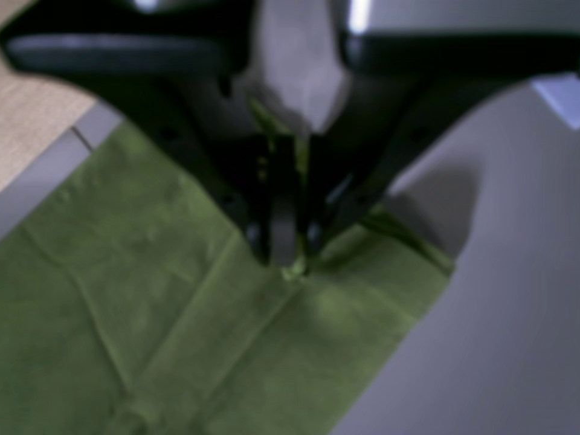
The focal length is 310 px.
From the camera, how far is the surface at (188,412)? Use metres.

0.138 metres

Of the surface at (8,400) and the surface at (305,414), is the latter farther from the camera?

nope

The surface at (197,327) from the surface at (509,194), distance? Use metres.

0.146 metres

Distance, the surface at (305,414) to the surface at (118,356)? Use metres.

0.087 metres

